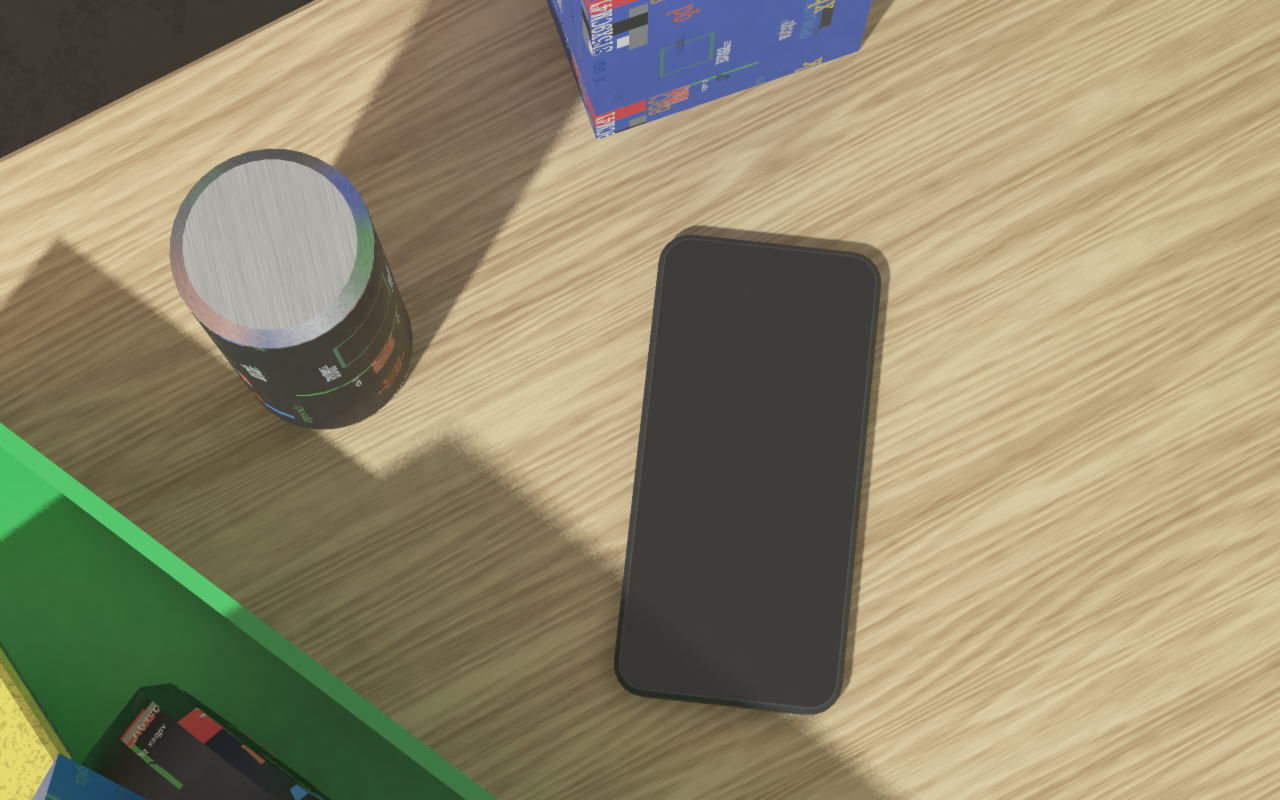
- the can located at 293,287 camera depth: 71 centimetres
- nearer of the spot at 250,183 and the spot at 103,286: the spot at 250,183
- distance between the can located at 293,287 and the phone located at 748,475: 18 centimetres
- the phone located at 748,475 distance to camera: 83 centimetres
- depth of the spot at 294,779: 76 centimetres
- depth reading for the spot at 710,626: 82 centimetres
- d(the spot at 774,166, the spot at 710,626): 14 centimetres
